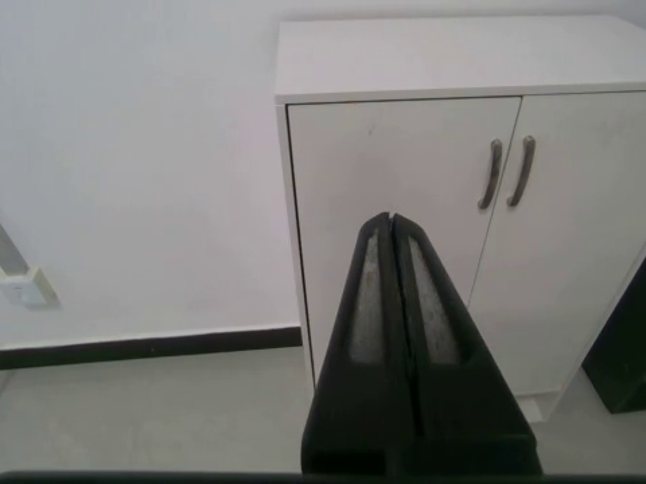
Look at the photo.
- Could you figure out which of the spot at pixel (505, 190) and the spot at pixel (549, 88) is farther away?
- the spot at pixel (505, 190)
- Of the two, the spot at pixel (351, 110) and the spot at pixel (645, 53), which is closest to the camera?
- the spot at pixel (351, 110)
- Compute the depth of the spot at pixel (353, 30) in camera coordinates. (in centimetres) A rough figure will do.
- 55 centimeters
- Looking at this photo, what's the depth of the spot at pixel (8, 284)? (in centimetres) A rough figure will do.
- 85 centimeters
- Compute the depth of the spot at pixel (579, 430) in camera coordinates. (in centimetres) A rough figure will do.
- 88 centimeters
